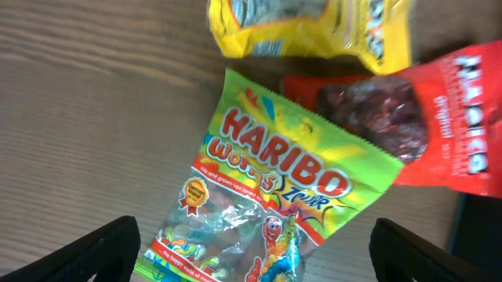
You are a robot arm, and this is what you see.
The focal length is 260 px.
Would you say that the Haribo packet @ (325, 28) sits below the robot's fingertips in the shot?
No.
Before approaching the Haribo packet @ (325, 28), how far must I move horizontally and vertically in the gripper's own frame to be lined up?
Shift 5.2 cm right and 6.5 cm up.
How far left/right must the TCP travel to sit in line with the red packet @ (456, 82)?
15.1 cm right, roughly.
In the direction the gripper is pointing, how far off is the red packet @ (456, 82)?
About 11.7 cm, forward only.
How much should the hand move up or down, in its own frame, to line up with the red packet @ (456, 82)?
You'd move 2.9 cm up.
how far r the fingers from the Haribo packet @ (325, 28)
I'd put it at 15.3 cm.
